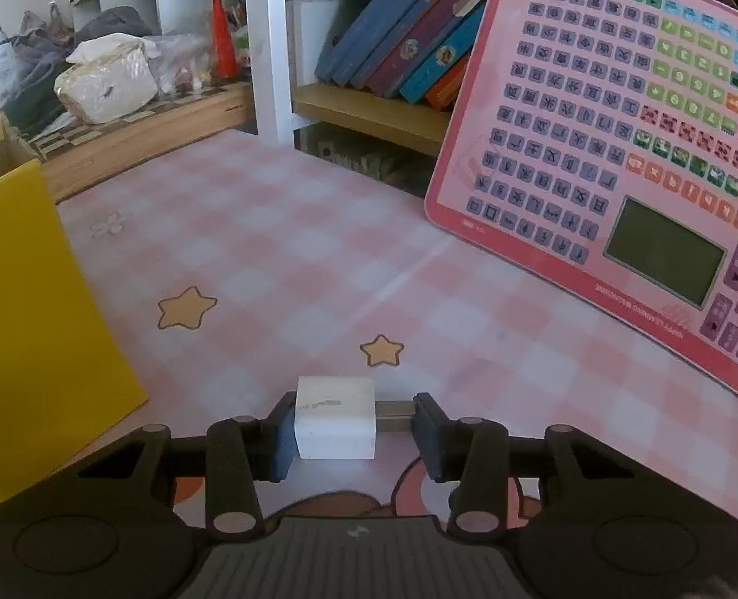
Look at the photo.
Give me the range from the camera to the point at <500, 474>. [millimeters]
I'd estimate 72mm.

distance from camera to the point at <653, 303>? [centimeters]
Roughly 19.5cm from the viewpoint.

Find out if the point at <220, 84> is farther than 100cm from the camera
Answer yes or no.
No

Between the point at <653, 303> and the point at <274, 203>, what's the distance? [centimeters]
Best guess: 26.3cm.

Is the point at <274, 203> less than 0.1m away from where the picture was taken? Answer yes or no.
No

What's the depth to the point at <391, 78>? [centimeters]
The camera is 36.2cm from the point at <391, 78>.

